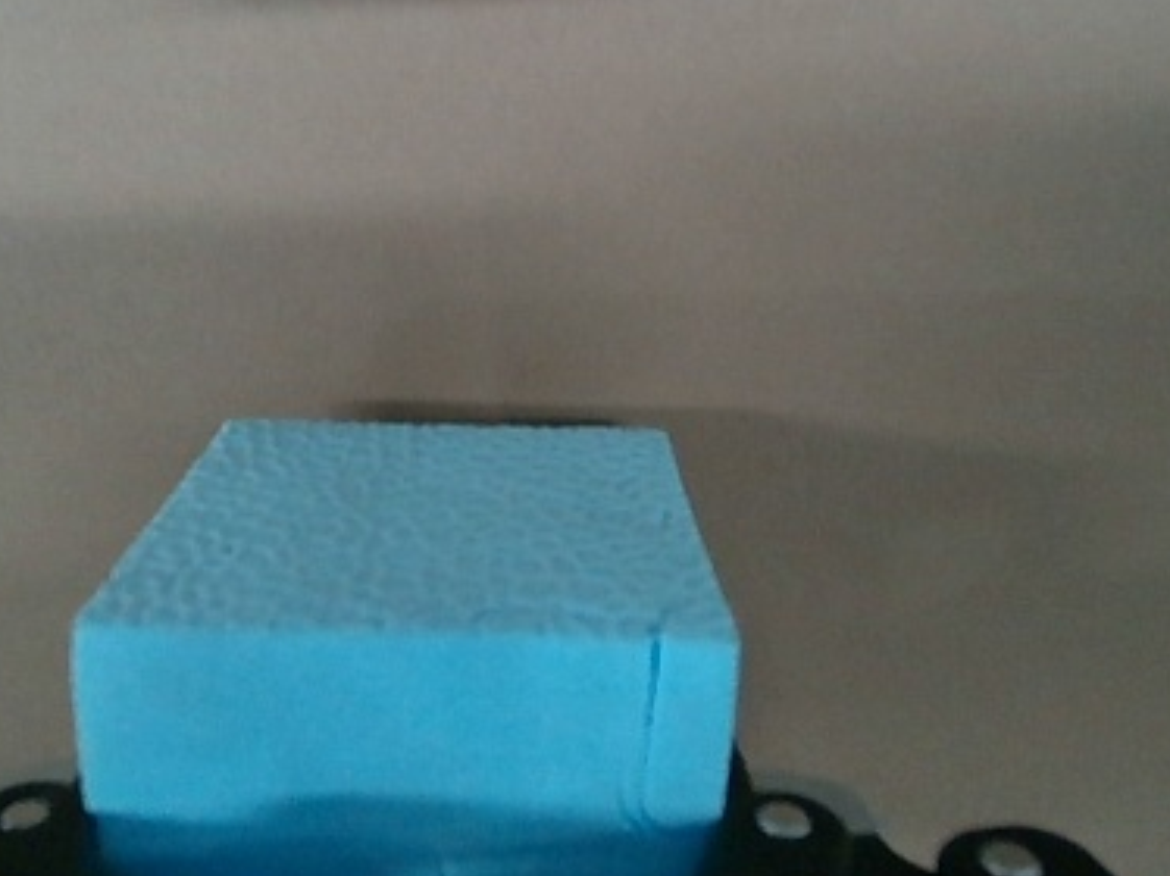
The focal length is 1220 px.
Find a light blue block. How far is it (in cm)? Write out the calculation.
Position in the image: (452, 636)
Edges: (76, 627), (736, 642)
Size in pixels = √((736 − 76)² + (642 − 627)²) = 660 px
Physical size ≈ 5.9 cm
Distance from the camera = focal length × physical size ÷ size in pixels = 1220 × 5.9 ÷ 660 = 10.9 cm
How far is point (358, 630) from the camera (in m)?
0.11
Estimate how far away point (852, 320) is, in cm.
17.3
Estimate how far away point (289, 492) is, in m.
0.14
